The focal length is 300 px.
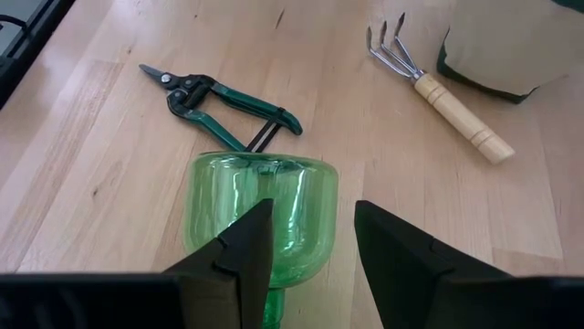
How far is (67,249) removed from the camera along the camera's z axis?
20.9 cm

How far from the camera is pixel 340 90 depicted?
0.259 meters

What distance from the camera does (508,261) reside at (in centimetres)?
20.0

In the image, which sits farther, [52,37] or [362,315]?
[52,37]

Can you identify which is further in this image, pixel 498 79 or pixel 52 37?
pixel 52 37

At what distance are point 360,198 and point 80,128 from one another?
0.783 ft

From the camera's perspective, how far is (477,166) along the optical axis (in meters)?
0.229

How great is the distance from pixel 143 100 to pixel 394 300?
0.257 metres

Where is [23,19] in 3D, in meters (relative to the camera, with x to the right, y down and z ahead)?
(-0.272, -0.147, 0.299)

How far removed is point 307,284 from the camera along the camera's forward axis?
0.651 ft

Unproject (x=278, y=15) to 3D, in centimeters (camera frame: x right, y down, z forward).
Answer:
(-1.3, -15.0, 29.7)

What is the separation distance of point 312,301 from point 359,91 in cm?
17.2

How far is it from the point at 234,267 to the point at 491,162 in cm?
23.8

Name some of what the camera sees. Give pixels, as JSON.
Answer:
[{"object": "green spray bottle", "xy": [299, 216]}]

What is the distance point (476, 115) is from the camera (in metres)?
0.247

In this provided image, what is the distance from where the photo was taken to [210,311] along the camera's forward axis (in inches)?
1.81

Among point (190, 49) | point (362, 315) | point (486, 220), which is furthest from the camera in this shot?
point (190, 49)

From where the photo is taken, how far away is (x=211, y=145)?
0.788 ft
